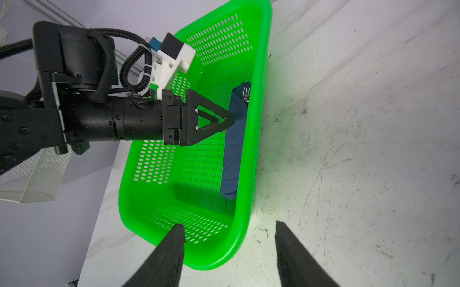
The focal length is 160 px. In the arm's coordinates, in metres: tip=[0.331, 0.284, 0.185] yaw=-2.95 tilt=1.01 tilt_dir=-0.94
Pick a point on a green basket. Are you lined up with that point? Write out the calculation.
Green basket: at (170, 188)
Spot straight below the gripper: (294, 220)
Offset right in the image: about -0.247 m
Offset up in the image: about 0.056 m
Image right, in the arm's axes = (cos(yaw), sin(yaw)) = (cos(-2.95), sin(-2.95)) = (-0.982, -0.190)
Image up, in the arm's axes = (-sin(yaw), cos(yaw)) = (0.190, -0.982)
Move = offset right * image right + offset up * image up = -0.247 * (-0.982, -0.190) + 0.056 * (0.190, -0.982) = (0.253, -0.008) m
Goal = tip + move = (0.331, 0.284) + (0.253, -0.008) = (0.584, 0.276) m
Length of the move = sqrt(0.253^2 + (-0.008)^2) = 0.253 m
Lined up (within 0.02 m)? 0.253 >= 0.02, so no
